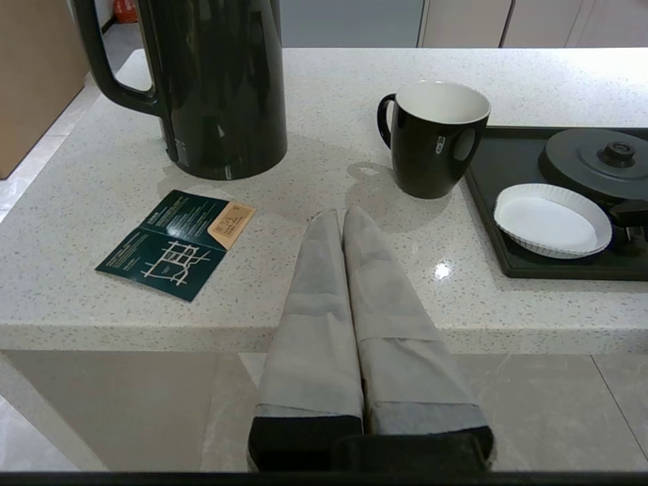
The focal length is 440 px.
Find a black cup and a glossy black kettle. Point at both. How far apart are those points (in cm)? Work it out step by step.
Black cup: pixel (438, 136), depth ≈ 40.0 cm
Glossy black kettle: pixel (219, 81), depth ≈ 42.2 cm
Gap in the image plane ≈ 21.3 cm
Depth gap = 42.2 - 40.0 = 2.2 cm
Straight-line distance = √(gap in the image plane² + depth gap²) = √(21.3² + 2.2²) = 21.4 cm
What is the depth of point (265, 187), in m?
0.484
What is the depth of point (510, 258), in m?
0.393
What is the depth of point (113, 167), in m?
0.508
